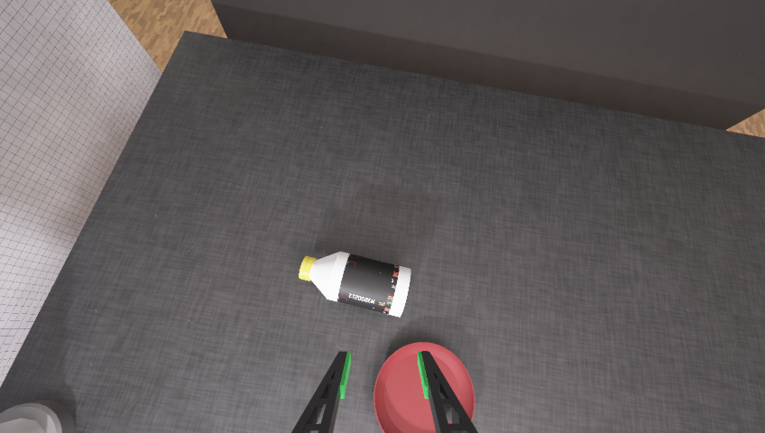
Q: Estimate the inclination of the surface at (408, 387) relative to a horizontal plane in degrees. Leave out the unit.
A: 0
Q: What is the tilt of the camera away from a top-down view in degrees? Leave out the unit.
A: 20
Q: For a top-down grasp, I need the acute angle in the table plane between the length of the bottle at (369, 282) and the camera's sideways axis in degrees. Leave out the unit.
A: 13
